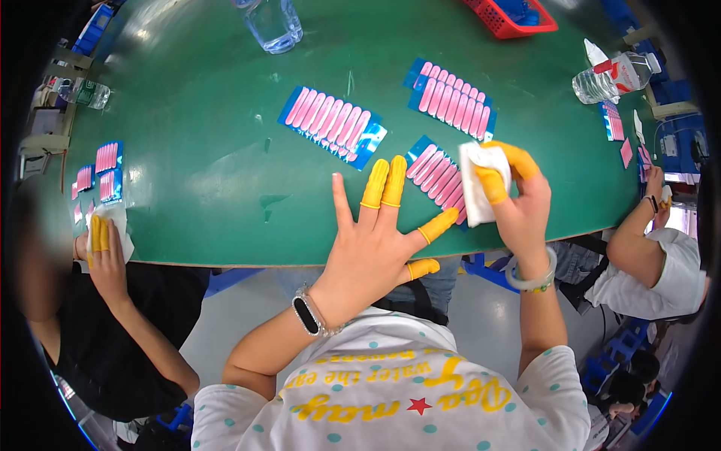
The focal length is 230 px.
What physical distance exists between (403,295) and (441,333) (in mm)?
111

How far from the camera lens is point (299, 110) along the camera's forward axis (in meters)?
0.246

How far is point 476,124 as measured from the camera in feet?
0.829

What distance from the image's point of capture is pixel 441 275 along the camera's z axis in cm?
45.5

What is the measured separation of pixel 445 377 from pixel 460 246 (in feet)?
0.515

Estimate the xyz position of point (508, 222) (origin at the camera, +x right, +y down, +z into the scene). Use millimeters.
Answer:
(136, 4, 189)

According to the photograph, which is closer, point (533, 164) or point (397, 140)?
point (533, 164)

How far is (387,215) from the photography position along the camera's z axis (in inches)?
9.12

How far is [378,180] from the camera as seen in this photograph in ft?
0.723

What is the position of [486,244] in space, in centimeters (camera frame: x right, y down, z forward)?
(15.8, 3.3, 26.9)

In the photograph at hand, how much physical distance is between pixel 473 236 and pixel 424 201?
8.0cm

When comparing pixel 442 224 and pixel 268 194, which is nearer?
pixel 442 224

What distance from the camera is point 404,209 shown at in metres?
0.262

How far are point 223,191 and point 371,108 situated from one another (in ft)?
0.711

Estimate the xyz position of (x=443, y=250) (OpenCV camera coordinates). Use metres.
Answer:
(0.096, 0.038, 0.269)

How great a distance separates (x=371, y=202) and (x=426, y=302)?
0.963 ft

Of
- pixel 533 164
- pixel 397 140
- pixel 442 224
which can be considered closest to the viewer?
pixel 533 164

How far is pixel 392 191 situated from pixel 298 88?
178 millimetres

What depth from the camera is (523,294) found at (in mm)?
258

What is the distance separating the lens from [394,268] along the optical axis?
0.232 m

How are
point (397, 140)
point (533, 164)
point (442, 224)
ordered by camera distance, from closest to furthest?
point (533, 164), point (442, 224), point (397, 140)

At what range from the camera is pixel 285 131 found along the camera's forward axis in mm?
254

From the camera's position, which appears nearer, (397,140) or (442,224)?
(442,224)
